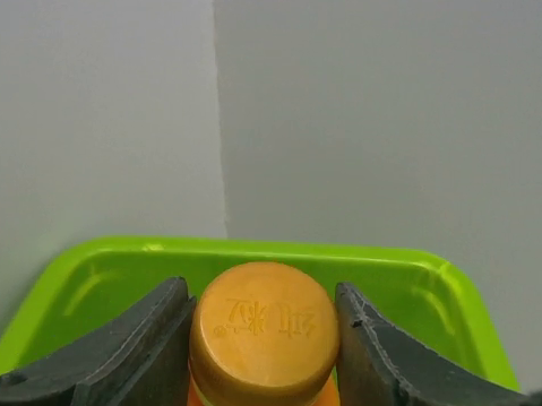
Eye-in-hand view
How far must you still advance to be level with the tall lime-green plastic bin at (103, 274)?
12.3cm

Measure the sideways offset of the tall lime-green plastic bin from the jaws.
12.6cm left

Could you estimate how far the bottle at (263, 342) is from the fingertips of the gripper?
3.7cm

